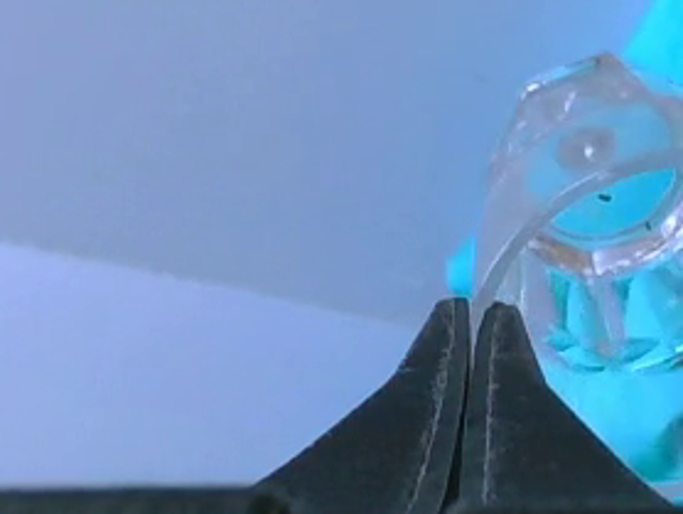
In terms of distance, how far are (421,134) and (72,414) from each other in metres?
0.280

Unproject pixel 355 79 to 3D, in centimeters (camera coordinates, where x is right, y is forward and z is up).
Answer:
(1.0, 63.8, 11.7)

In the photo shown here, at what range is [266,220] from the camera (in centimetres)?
70.1

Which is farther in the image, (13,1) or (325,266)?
(325,266)

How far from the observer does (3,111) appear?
639 millimetres

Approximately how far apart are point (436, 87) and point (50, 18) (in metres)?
0.239

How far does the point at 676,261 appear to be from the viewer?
0.593 feet

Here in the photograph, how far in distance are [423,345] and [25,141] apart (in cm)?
57.4

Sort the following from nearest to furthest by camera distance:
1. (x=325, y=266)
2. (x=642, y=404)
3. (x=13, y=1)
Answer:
(x=642, y=404) → (x=13, y=1) → (x=325, y=266)

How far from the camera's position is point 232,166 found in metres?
0.673

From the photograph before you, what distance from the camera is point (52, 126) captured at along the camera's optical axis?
2.121 ft

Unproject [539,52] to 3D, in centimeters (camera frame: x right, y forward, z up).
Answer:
(13.3, 63.1, 13.7)

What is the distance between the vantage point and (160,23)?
1.997ft

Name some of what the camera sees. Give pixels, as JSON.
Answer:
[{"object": "small clear glass", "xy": [676, 264]}]

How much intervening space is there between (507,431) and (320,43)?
0.551 meters

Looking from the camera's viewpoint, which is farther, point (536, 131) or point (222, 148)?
point (222, 148)

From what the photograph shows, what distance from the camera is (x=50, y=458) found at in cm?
56.4

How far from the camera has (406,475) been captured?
8.4 cm
